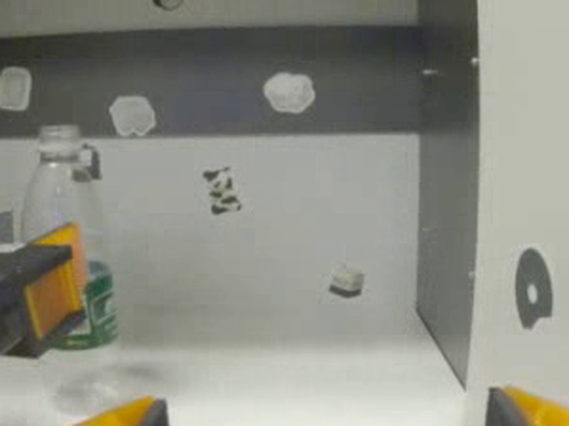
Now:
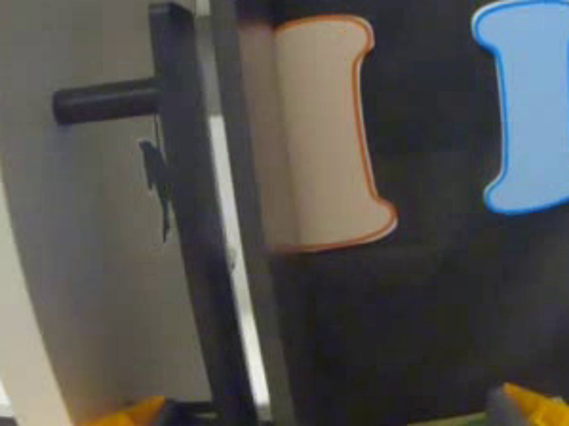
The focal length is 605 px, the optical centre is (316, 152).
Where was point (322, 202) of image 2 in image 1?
hidden
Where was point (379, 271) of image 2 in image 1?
hidden
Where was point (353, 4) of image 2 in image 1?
hidden
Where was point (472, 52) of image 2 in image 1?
out of view
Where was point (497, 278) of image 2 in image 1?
out of view
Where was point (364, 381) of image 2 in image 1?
hidden
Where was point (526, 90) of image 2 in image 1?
out of view
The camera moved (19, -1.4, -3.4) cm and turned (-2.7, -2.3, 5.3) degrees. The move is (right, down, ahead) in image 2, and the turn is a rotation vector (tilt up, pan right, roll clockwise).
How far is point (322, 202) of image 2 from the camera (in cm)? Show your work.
Same point in image 1: hidden, so can't triangulate
Depth by eye ~ 76.9 cm
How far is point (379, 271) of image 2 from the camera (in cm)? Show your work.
Same point in image 1: hidden, so can't triangulate
Depth by eye ~ 79.0 cm
